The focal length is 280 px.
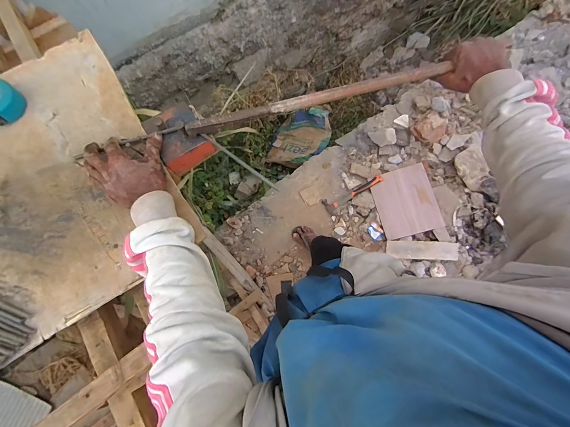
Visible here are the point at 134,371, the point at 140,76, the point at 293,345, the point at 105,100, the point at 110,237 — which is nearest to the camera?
the point at 293,345

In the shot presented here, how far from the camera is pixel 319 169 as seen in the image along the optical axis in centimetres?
157.4

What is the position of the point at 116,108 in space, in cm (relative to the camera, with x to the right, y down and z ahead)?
(-31.6, -19.8, 51.8)

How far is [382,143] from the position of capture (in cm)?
155.3

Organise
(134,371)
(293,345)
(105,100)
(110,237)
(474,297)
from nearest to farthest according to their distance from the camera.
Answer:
(474,297)
(293,345)
(134,371)
(110,237)
(105,100)

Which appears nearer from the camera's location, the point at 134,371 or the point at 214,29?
the point at 134,371

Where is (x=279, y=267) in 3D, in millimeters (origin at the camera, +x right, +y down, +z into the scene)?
(-31, 279, 1414)

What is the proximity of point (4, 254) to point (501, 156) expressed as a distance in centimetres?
81.9

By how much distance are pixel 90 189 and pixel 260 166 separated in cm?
155.7

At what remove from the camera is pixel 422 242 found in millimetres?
1348

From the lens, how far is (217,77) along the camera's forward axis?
4.893 feet

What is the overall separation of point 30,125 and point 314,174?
1236 millimetres

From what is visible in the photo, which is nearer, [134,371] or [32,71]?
[134,371]

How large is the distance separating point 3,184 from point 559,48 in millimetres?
2470

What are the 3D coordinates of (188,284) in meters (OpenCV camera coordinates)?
(-0.124, 0.091, 0.354)

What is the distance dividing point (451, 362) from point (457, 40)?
8.837 feet

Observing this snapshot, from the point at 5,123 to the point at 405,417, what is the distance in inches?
28.68

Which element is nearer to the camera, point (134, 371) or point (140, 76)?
point (134, 371)

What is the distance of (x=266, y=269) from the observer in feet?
4.630

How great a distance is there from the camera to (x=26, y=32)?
0.723 meters

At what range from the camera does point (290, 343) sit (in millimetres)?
310

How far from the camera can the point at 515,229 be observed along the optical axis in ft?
1.268

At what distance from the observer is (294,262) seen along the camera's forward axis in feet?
4.667
